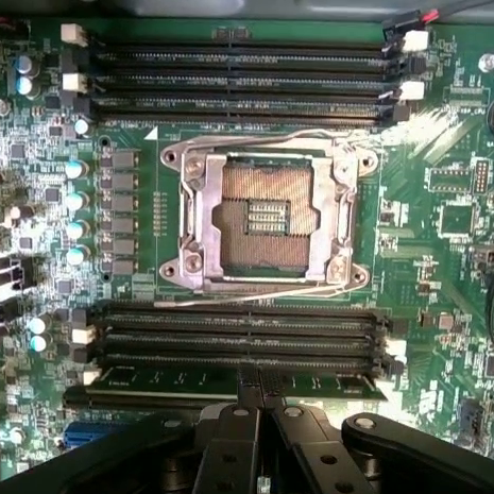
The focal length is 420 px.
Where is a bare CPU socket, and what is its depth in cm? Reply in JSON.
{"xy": [268, 216], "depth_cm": 20.3}
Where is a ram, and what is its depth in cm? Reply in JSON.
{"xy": [197, 380], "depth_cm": 19.7}
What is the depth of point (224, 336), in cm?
21.0
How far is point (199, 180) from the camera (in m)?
0.199
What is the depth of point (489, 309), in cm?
18.6
